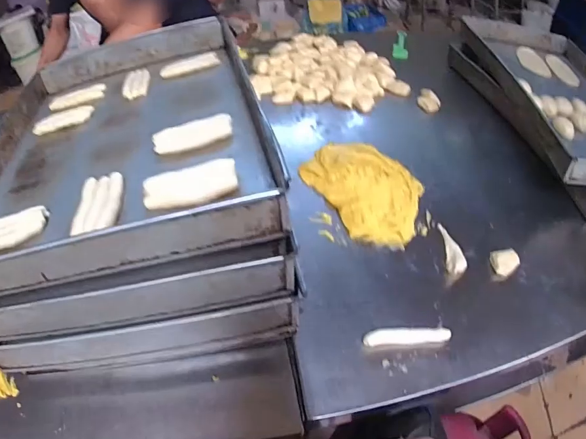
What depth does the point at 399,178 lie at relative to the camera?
65.6 cm

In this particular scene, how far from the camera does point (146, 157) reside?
47.6cm

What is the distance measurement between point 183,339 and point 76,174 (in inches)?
10.36

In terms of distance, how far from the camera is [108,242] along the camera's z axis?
1.035 ft

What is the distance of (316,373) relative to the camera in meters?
0.461

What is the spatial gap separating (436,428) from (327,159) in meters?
0.477

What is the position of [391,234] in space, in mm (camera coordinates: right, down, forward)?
(150, 21, 599)

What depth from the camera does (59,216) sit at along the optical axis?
41.0 centimetres

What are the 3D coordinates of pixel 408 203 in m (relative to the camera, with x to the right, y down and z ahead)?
(0.187, -0.028, 0.632)

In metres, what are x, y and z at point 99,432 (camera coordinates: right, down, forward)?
(-0.232, 0.269, 0.408)

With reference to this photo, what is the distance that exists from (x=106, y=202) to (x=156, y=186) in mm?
61

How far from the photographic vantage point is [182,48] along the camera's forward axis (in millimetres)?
742

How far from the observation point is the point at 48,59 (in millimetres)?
1000

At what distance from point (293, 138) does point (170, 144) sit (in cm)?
33.3

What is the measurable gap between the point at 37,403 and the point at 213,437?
256mm

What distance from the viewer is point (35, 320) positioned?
0.349 metres

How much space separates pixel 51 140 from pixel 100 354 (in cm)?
37.1

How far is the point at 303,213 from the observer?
0.636 meters
